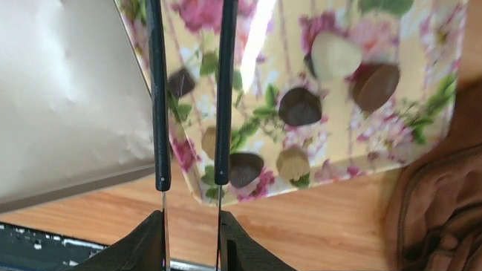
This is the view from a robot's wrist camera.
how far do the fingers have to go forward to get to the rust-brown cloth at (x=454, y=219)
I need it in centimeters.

About 8.3 centimeters.

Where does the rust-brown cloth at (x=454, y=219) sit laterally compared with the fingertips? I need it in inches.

9.6 inches to the right.

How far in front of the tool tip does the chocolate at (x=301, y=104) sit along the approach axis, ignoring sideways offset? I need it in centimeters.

About 11.2 centimeters.

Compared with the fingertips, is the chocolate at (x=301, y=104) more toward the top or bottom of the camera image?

Top.

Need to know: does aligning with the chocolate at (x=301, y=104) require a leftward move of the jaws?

No.

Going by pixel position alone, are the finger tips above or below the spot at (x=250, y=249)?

Above.

